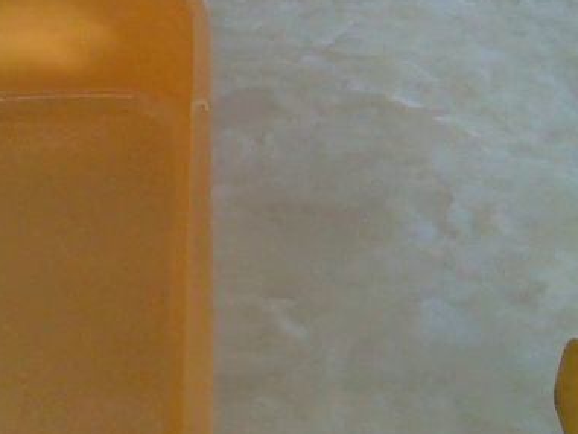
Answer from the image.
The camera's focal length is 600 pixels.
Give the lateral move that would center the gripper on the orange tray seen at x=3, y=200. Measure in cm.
9.7cm to the left
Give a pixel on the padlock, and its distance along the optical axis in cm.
This image doesn't seem to have a padlock in it.
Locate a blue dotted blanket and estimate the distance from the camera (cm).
This photo doesn't show any blue dotted blanket.
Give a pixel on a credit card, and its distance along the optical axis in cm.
I'd need a view that shows the credit card, and this one doesn't.
